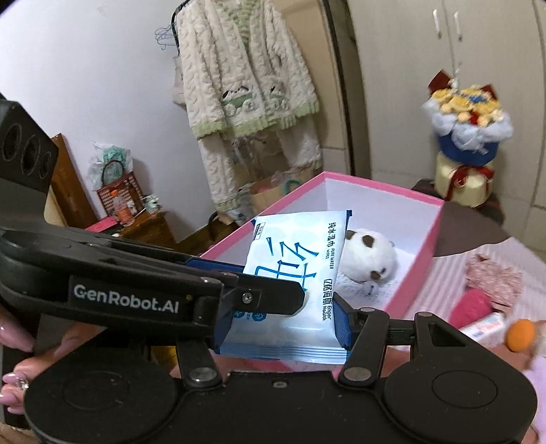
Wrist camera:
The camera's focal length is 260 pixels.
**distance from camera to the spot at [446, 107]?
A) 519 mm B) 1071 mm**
A

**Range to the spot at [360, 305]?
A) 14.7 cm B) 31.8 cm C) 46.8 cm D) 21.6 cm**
B

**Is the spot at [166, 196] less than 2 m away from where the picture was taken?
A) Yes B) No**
A

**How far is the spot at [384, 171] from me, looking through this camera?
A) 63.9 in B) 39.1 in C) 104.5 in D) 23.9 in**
B

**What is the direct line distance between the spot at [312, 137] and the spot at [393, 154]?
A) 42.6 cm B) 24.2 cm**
A

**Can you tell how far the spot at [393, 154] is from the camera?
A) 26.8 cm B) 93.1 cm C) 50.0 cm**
B

